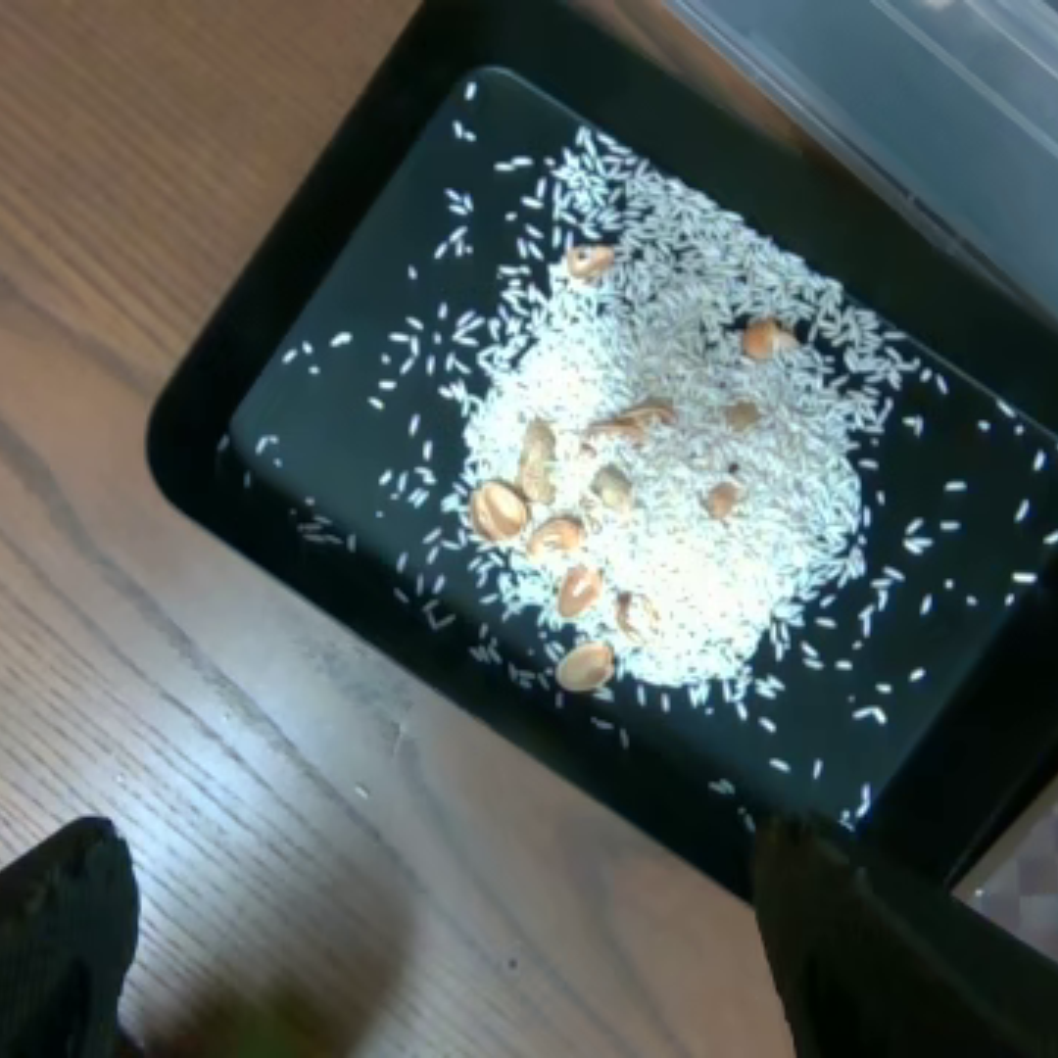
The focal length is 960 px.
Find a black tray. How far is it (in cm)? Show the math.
Position in the image: (991, 724)
Opposite edges: (508, 733), (872, 195)
Size in the image = sqrt((872 - 508)**2 + (733 - 195)**2) = 650 px
Real size ~ 20.1 cm
Distance = focal length * real size / size in the image = 960 * 20.1 / 650 = 29.7 cm
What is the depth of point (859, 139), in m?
0.298
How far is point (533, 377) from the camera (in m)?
0.314
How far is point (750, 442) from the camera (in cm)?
31.0
